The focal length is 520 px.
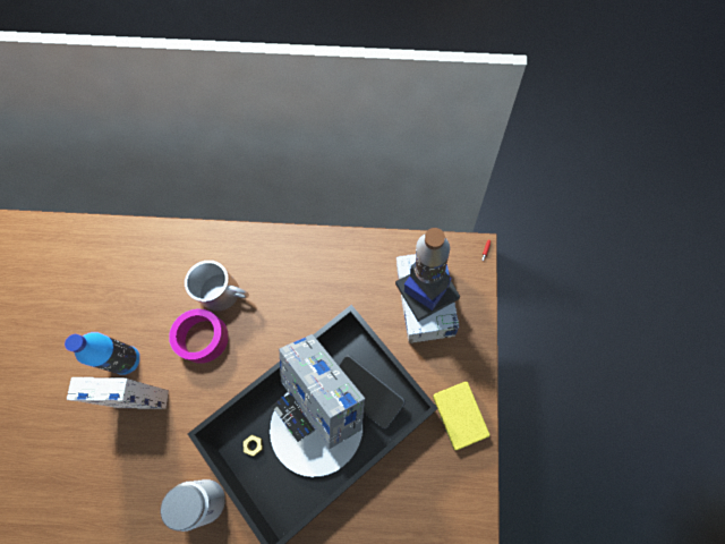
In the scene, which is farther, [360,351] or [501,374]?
[501,374]

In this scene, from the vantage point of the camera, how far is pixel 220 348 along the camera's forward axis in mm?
1075

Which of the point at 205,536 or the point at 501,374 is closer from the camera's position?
the point at 205,536

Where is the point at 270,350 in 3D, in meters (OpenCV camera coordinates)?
(-0.189, 0.163, 1.088)

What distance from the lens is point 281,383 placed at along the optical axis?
3.481 ft

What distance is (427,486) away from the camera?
0.977 m

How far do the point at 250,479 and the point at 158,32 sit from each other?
75.43 inches

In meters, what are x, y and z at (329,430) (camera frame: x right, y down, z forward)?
(-0.056, 0.268, 0.887)

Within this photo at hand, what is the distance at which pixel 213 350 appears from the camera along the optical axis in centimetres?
105.3

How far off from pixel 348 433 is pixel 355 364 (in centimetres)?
13.6

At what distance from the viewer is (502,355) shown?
165.2 centimetres

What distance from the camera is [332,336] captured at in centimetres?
108.0

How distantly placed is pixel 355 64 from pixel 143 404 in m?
0.747

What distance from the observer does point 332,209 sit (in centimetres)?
162.2

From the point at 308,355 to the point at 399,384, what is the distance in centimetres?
20.4

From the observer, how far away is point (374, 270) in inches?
44.48
